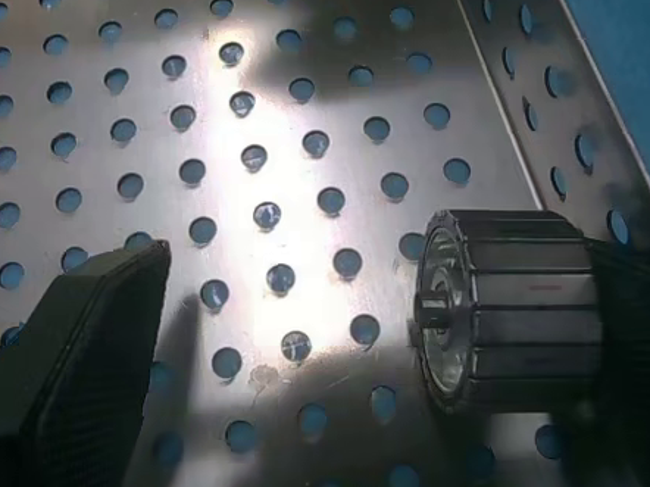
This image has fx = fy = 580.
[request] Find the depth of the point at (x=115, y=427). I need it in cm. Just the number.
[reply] 7.6
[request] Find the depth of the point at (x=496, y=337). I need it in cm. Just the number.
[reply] 9.0
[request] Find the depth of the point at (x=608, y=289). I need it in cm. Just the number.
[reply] 8.7
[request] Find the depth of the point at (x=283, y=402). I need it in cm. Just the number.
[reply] 12.1
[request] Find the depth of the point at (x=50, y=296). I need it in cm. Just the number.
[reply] 7.4
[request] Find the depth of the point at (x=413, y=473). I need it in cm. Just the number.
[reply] 11.6
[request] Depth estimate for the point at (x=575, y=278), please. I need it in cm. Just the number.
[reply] 9.2
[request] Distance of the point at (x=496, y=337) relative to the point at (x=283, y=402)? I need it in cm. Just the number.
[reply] 5.0
